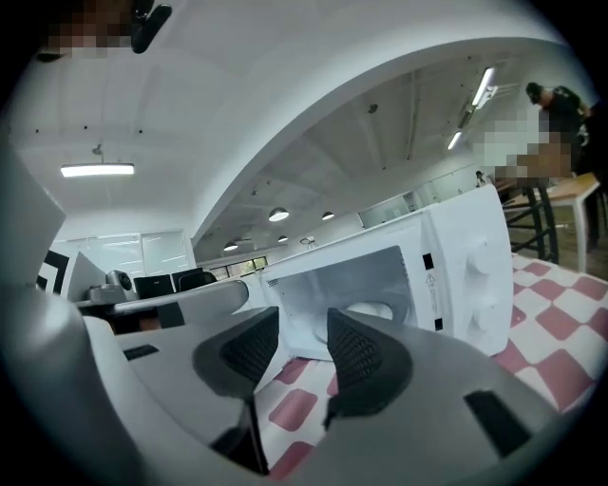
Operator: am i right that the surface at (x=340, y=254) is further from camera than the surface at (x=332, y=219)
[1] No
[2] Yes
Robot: 1
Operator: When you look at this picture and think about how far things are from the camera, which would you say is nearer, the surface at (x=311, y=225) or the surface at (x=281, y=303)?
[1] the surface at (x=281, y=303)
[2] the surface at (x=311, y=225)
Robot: 1
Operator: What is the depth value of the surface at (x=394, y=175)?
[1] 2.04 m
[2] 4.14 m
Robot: 2
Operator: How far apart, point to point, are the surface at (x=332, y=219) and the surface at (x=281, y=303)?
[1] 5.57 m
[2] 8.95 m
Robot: 1
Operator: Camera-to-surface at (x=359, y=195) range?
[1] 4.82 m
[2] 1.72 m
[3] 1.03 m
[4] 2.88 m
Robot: 1
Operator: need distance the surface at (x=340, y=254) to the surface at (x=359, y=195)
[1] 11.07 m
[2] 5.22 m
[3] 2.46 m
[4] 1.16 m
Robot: 2
